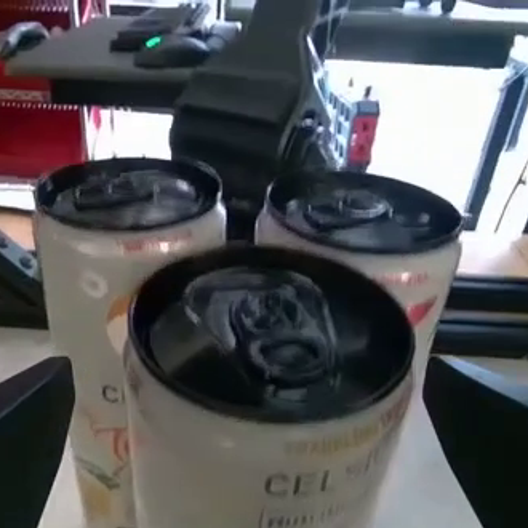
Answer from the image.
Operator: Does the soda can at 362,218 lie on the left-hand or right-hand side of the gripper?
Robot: Right
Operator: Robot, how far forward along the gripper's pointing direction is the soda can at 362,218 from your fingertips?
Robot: Around 4.4 cm
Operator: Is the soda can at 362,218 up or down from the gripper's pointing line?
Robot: Up
